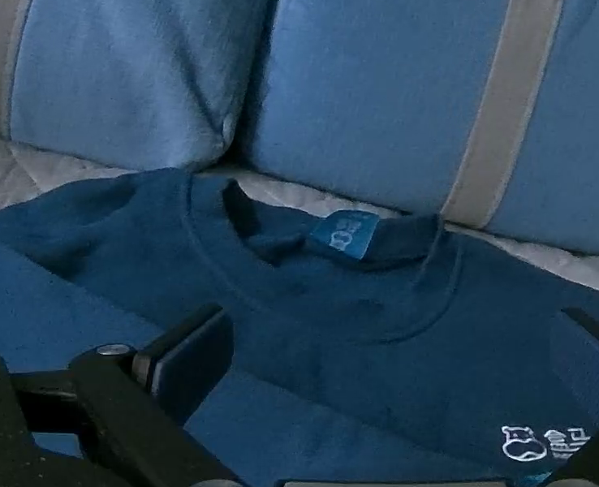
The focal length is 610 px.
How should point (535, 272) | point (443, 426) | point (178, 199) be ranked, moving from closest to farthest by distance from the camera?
point (443, 426) → point (178, 199) → point (535, 272)

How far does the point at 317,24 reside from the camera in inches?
15.81

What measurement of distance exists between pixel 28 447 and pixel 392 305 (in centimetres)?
31.4

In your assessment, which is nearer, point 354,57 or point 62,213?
point 62,213

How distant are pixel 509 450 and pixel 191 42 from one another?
0.317 m

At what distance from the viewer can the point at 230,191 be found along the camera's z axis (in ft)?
1.257

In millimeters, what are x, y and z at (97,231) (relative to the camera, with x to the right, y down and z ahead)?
(-113, -5, 329)

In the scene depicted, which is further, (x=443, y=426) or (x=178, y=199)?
(x=178, y=199)

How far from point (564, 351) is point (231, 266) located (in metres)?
0.238

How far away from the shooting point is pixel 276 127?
43.1cm

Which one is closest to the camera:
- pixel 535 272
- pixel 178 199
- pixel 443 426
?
pixel 443 426

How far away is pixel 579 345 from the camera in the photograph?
0.116m

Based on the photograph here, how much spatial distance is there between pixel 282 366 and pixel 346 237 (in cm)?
10.7

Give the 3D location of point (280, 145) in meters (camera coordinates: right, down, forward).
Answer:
(-0.014, -0.070, 0.436)

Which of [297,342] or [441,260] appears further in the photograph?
[441,260]

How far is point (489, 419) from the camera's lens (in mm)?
315

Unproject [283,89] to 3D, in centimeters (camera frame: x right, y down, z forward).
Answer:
(-1.2, -10.7, 42.0)

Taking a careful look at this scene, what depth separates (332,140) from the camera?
0.432 meters

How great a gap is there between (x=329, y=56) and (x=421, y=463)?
273 mm

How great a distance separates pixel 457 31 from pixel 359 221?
0.155 m

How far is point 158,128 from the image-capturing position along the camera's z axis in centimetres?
40.2

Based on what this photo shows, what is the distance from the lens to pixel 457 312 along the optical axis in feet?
1.235

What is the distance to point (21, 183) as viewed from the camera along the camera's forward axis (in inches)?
15.27
